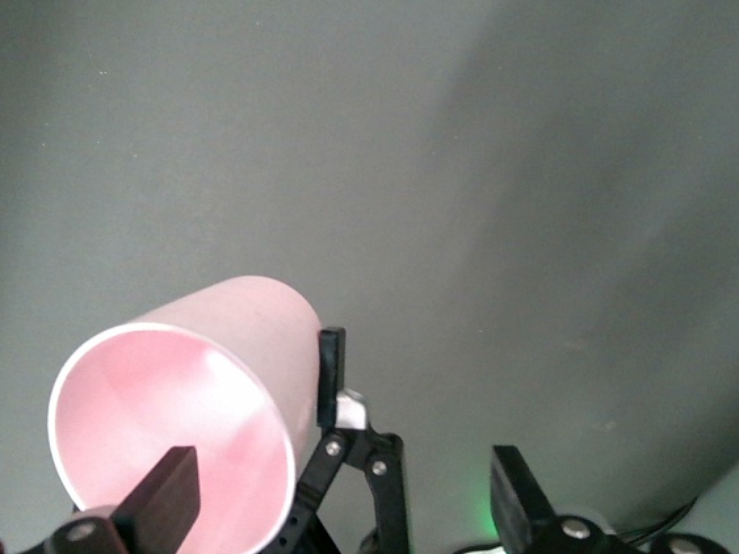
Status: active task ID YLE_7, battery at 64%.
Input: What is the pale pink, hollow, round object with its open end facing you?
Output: It is a pink cup.
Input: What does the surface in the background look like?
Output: A plain grey surface
Input: From the camera's point of view, is the spot at (649, 42) more than 220 mm away?
Output: Yep
Input: For this image, determine the depth of the cup at (188, 416). Use millimetres.
Output: 210 mm
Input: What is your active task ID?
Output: YLE_7
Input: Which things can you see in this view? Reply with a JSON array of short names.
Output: ["pink cup", "black gripper fingers", "black jointed mechanism", "black cable", "grey surface"]
Input: Give the depth of the spot at (499, 120) relative to the camera. Use millimetres.
Output: 512 mm
